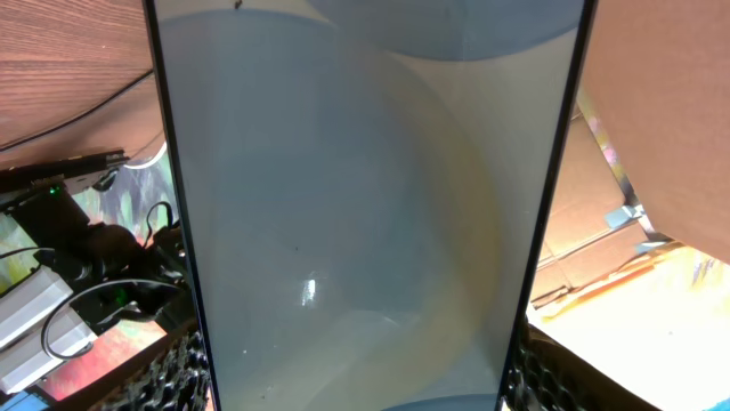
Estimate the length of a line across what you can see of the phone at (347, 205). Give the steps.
Real size ≈ 7.4 cm
Endpoints: (179, 205), (549, 205)
Apparent size = 549 − 179 = 370 px
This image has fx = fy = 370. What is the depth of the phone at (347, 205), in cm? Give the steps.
Distance = focal length × real size / apparent size = 370 × 7.4 / 370 = 7.4 cm
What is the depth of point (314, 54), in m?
0.063
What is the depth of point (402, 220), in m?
0.075
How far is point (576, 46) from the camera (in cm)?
6.4
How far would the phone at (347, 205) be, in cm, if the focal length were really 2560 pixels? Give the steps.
Distance = focal length × real size / apparent size = 2560 × 7.4 / 370 = 51.2 cm
